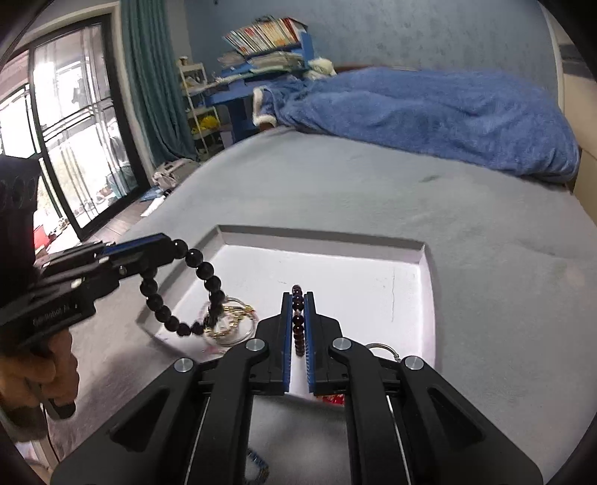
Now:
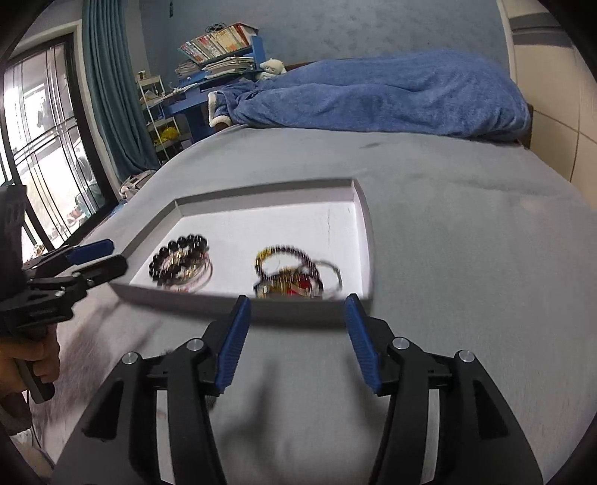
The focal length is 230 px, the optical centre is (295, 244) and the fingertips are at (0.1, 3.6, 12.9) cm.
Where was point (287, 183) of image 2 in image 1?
[350, 234]
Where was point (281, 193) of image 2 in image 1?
[344, 244]
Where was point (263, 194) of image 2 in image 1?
[321, 241]
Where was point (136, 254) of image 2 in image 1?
[173, 288]
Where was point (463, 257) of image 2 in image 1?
[510, 343]
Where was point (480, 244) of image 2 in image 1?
[526, 328]
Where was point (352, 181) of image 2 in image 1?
[423, 245]
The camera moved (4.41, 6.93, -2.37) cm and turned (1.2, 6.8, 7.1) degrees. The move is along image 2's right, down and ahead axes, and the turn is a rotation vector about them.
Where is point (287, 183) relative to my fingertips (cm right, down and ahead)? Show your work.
Match in image 1: (350, 234)
Lens distortion: small
Corrected for the turn = (350, 234) rotated by (-1.2, -6.8, -7.1) degrees = (321, 234)
Parallax in y = 234 - 183 = 51 px
Pixels from centre = 234 - 244 = -10 px
Depth = (focal length * move down - pixels from centre * move ahead) / parallax = (230 * 6.93 - (-10) * (-2.37)) / 51 = (1593.9 - 23.7) / 51 = 1570.2 / 51 = 30.8 cm
Right of the camera: about -1.1 cm
Down from the camera: about -8.4 cm
Offset = (right, down, depth) - fingertips = (-1.1, -8.4, 30.8) - (0.1, 3.6, 12.9) = (-1.2, -12.0, 17.9) cm
Would the fingertips close on that exact spot? no
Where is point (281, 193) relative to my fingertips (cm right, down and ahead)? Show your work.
Match in image 1: (344, 244)
Lens distortion: small
Corrected for the turn = (344, 244) rotated by (-1.2, -6.8, -7.1) degrees = (316, 244)
Parallax in y = 244 - 193 = 51 px
Pixels from centre = 244 - 244 = 0 px
Depth = (focal length * move down - pixels from centre * move ahead) / parallax = (230 * 6.93 - 0 * (-2.37)) / 51 = (1593.9 - 0) / 51 = 1593.9 / 51 = 31.3 cm
Right of the camera: about -1.9 cm
Down from the camera: about -7.1 cm
Offset = (right, down, depth) - fingertips = (-1.9, -7.1, 31.3) - (0.1, 3.6, 12.9) = (-2.0, -10.7, 18.4) cm
Would the fingertips close on that exact spot? no
